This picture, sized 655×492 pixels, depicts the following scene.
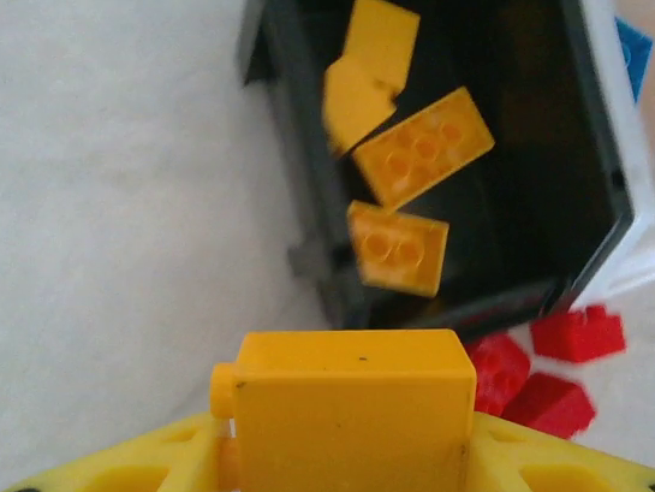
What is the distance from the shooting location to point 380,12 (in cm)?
21.7

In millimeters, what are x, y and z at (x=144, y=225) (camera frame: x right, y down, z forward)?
(-79, -9, 206)

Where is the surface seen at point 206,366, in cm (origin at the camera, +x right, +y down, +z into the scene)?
(-5.4, 5.3, 20.8)

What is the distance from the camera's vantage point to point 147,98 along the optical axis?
209mm

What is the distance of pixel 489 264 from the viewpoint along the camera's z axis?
0.241m

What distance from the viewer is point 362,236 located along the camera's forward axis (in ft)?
0.667

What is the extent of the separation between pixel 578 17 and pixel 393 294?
13.4 centimetres

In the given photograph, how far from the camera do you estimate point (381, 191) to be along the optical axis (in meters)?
0.207

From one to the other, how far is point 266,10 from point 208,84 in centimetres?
7.7

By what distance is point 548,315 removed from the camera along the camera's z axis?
21.5cm

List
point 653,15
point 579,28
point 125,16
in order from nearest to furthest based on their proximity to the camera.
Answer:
point 579,28
point 125,16
point 653,15

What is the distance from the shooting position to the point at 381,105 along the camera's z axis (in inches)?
7.88

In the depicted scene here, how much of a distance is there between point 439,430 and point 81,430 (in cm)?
17.5

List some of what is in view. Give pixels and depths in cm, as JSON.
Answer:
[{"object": "black bin", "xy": [551, 160], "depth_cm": 19.7}, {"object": "sorted yellow bricks", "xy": [423, 148], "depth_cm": 21.3}, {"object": "yellow brick", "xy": [352, 425], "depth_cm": 7.5}]

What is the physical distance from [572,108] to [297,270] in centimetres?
13.3

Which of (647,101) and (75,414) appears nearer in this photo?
(75,414)

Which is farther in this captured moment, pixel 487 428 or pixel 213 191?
pixel 213 191

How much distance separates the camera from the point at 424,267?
0.210 m
